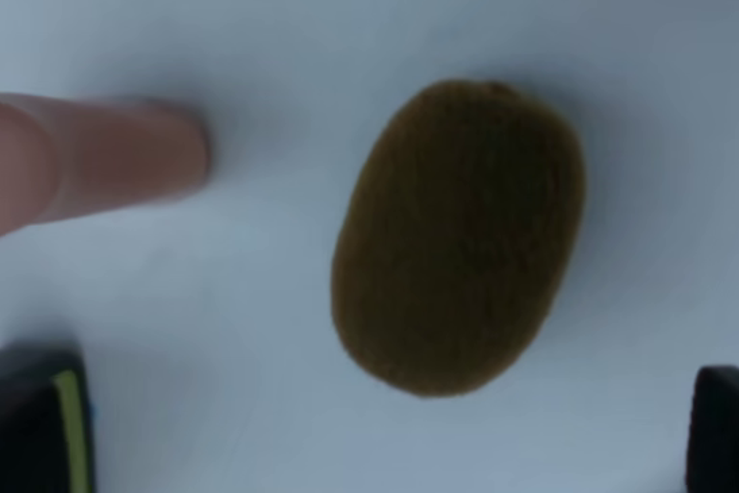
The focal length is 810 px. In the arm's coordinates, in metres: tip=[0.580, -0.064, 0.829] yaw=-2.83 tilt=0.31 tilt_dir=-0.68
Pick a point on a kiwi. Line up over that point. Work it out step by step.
Kiwi: at (460, 238)
Spot straight below the gripper: (423, 306)
Error right in the picture ≈ 0.008 m
Error up in the picture ≈ 0.015 m
Picture right, in the arm's axes = (cos(yaw), sin(yaw)) = (cos(-2.83), sin(-2.83)) = (-0.952, -0.307)
Picture up, in the arm's axes = (-sin(yaw), cos(yaw)) = (0.307, -0.952)
Move = error right × picture right + error up × picture up = 0.008 × (-0.952, -0.307) + 0.015 × (0.307, -0.952) = (-0.003, -0.017) m
New position = tip + move = (0.580, -0.064) + (-0.003, -0.017) = (0.577, -0.081) m
Distance to move = √((-0.003)² + (-0.017)²) = 0.017 m
Lined up before the move (within 0.02 m)? 0.017 < 0.02, so yes
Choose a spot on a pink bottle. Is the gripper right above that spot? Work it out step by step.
Pink bottle: at (41, 164)
Spot straight below the gripper: (423, 306)
Error right in the picture ≈ -0.066 m
Error up in the picture ≈ 0.035 m
Picture right, in the arm's axes = (cos(yaw), sin(yaw)) = (cos(-2.83), sin(-2.83)) = (-0.952, -0.307)
Picture up, in the arm's axes = (-sin(yaw), cos(yaw)) = (0.307, -0.952)
Move = error right × picture right + error up × picture up = -0.066 × (-0.952, -0.307) + 0.035 × (0.307, -0.952) = (0.074, -0.013) m
New position = tip + move = (0.580, -0.064) + (0.074, -0.013) = (0.654, -0.077) m
Distance to move = √(0.074² + (-0.013)²) = 0.075 m
Lined up (within 0.02 m)? 0.075 ≥ 0.02, so no
